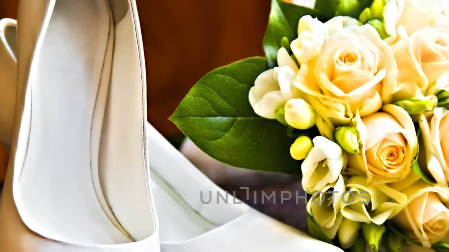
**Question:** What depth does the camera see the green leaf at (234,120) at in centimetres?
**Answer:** about 49.1 cm

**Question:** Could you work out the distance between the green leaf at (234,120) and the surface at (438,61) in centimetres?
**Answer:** about 12.0 cm

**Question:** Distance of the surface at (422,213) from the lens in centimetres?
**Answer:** about 46.5 cm

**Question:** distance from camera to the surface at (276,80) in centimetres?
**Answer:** about 48.6 cm

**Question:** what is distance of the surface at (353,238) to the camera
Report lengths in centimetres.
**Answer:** about 48.3 cm

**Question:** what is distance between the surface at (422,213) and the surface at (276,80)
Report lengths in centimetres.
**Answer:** about 11.2 cm

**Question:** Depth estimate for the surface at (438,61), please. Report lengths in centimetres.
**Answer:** about 46.9 cm

